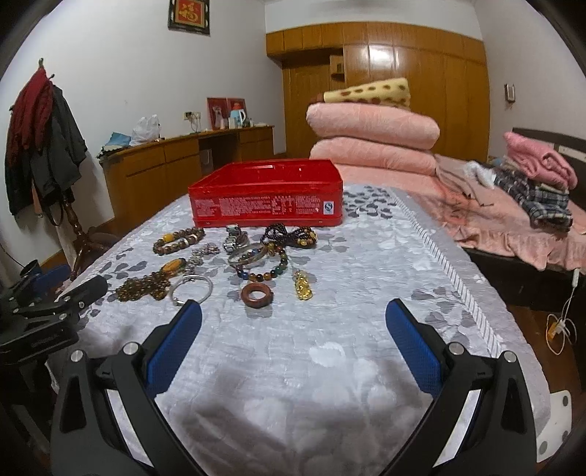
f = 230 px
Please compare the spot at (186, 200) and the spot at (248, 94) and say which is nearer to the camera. spot at (186, 200)
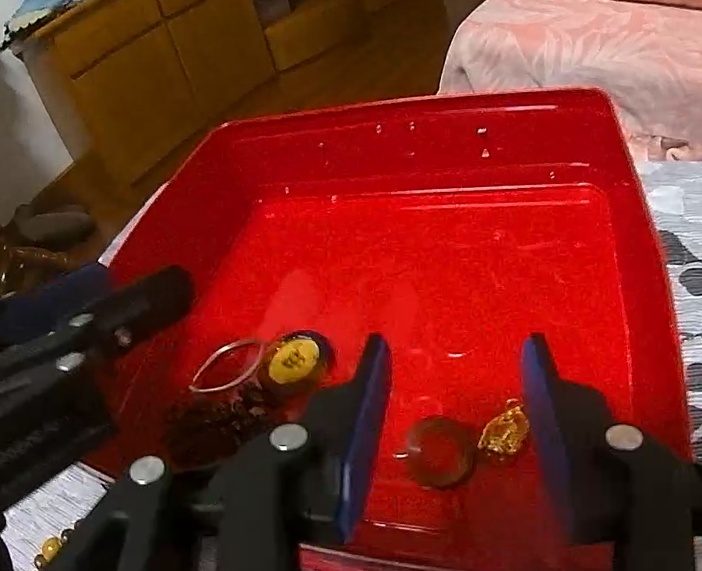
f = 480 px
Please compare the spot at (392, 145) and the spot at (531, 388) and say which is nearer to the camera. spot at (531, 388)
